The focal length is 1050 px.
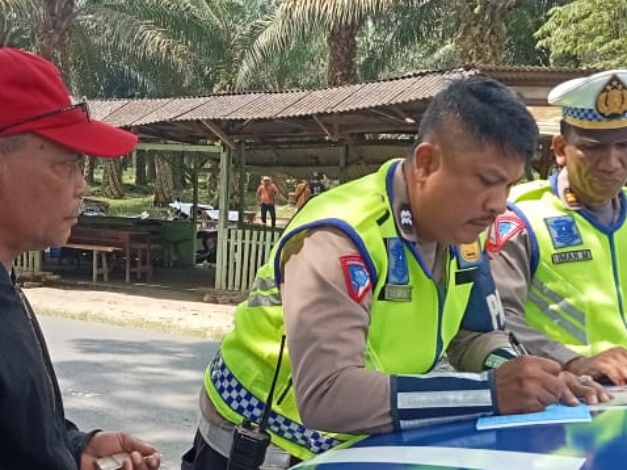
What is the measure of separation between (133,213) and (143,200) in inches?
185

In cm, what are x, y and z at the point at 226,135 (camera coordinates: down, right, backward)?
(-141, -126, -1510)

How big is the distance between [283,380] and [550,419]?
2.09 ft

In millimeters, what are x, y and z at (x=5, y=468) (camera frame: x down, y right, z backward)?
(330, -437, -1443)

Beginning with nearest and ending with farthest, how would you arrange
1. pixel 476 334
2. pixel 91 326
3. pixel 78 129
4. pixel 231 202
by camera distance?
pixel 78 129, pixel 476 334, pixel 91 326, pixel 231 202

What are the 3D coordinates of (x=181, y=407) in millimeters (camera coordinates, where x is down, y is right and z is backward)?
(1158, -885, -6921)

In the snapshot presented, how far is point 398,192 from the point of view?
214 cm

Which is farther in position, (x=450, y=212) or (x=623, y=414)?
(x=450, y=212)

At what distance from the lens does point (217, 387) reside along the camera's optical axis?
2348mm

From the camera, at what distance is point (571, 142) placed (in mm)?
2958

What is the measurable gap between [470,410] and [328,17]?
1713 cm

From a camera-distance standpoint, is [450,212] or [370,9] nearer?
[450,212]

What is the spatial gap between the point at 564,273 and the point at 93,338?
7489 mm

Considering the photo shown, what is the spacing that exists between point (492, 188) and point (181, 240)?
1647cm

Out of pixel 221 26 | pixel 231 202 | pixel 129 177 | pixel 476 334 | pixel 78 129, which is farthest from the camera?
pixel 129 177

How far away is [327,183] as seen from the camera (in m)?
16.2

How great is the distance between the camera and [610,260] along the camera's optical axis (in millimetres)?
2944

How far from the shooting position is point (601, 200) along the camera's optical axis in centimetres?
296

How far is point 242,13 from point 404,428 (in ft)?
88.2

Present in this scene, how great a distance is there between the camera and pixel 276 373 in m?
2.19

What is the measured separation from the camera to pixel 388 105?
38.2 ft

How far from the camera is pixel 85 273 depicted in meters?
16.9
